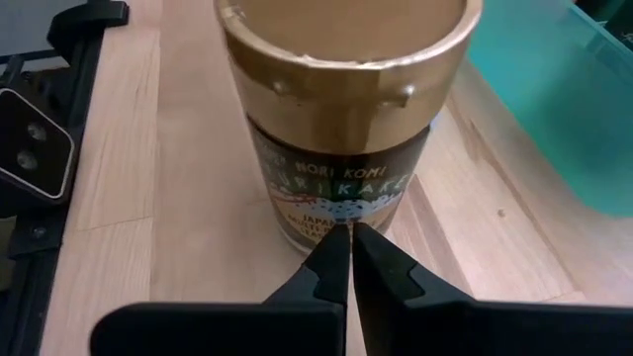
Query: how much further back is the spot at (175, 70) compared to the spot at (251, 259)
Answer in centimeters. Answer in JSON.
Result: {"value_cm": 7.4}
Query: Which is farther away in this picture, the spot at (421, 212) or the spot at (290, 163)? Answer in JSON.
Result: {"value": "spot at (421, 212)"}
Query: the depth at the spot at (378, 165) in centimeters? Answer in JSON.
Result: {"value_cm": 8.1}
Query: Where along the depth axis is the spot at (227, 26), counting from the camera in centimeters? Answer in JSON.
Result: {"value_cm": 6.4}
Query: Find the depth of the spot at (228, 274). Answer in centimeters. Answer in JSON.
Result: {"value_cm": 14.8}
